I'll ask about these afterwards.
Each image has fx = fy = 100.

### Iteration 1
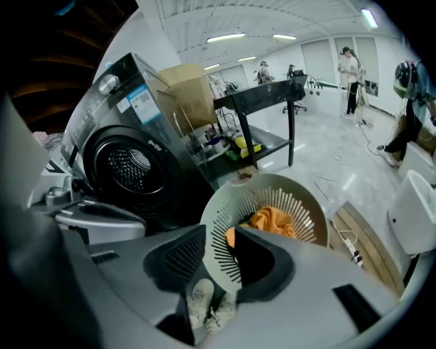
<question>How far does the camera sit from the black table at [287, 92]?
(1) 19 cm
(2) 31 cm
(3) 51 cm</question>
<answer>(3)</answer>
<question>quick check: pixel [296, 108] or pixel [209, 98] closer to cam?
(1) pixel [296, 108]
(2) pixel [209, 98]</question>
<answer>(2)</answer>
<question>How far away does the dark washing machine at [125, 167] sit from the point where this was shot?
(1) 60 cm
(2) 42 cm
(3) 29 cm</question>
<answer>(1)</answer>
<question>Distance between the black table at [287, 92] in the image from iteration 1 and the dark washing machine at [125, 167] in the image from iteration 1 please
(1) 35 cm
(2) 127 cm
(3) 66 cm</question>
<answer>(2)</answer>
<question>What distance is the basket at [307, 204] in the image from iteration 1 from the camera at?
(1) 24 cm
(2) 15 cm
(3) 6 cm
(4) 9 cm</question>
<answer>(1)</answer>

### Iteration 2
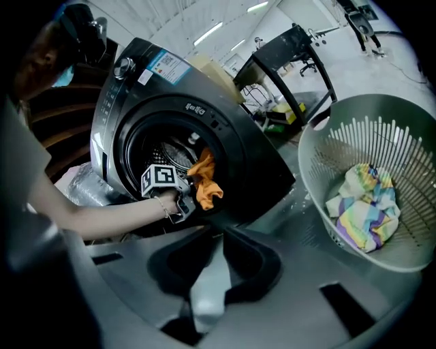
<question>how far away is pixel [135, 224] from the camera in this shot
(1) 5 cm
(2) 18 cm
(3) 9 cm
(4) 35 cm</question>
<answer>(2)</answer>

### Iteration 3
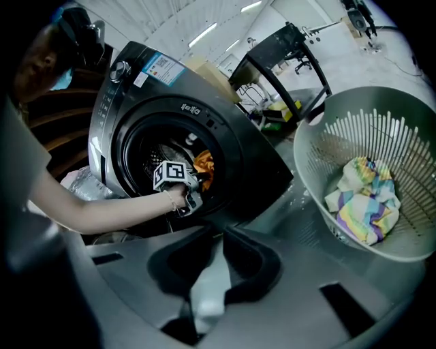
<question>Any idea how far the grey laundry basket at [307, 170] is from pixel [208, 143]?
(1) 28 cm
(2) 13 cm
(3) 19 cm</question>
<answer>(1)</answer>
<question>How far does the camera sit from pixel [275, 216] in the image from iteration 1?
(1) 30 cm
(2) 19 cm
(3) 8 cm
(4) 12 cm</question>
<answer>(1)</answer>
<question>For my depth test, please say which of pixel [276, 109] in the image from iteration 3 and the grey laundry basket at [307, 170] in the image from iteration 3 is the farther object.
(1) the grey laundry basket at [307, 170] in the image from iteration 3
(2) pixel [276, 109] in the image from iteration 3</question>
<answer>(2)</answer>
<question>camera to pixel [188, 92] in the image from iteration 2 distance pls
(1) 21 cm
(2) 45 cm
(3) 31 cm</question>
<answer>(1)</answer>
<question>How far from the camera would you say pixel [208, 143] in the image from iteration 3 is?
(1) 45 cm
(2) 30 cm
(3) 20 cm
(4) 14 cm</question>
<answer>(2)</answer>
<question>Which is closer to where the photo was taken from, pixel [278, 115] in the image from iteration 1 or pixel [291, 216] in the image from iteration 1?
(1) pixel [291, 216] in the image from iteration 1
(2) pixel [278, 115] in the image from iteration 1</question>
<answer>(1)</answer>
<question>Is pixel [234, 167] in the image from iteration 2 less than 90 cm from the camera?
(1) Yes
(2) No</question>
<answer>(1)</answer>
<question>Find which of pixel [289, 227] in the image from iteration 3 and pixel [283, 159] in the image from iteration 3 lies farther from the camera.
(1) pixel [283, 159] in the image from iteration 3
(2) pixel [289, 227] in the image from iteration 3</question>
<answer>(1)</answer>
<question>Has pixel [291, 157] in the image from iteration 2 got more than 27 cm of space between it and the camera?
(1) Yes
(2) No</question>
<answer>(1)</answer>
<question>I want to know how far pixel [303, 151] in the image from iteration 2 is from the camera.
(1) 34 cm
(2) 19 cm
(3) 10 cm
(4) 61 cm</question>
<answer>(2)</answer>
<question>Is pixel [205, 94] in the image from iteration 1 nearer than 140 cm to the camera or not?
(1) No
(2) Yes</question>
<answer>(2)</answer>
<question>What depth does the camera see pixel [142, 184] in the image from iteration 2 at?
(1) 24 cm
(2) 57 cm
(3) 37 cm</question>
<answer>(1)</answer>
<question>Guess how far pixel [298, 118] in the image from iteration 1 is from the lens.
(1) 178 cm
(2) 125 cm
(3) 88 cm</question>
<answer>(1)</answer>
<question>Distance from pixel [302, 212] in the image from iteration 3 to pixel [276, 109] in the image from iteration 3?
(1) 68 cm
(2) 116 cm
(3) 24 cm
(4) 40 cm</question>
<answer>(1)</answer>
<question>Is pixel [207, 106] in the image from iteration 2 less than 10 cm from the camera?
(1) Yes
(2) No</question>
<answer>(2)</answer>
